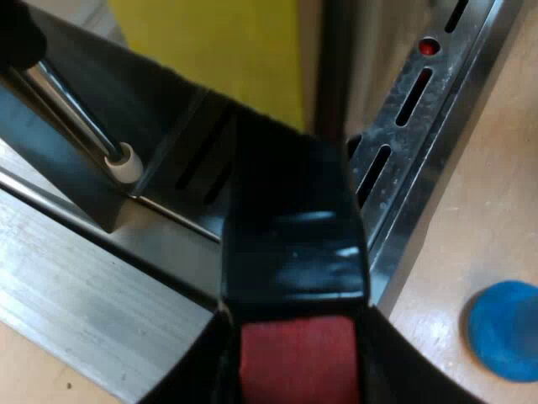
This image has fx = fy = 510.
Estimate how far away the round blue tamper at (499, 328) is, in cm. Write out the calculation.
Actual size ≈ 4.7 cm
Edge pixels: (499, 282), (499, 376)
Size in pixels = 376 - 282 = 94 px
Distance from the camera = focal length × actual size / size in pixels = 510 × 4.7 / 94 = 25.5 cm
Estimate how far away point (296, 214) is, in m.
0.09
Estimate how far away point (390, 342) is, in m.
0.09
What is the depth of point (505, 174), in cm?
30.0
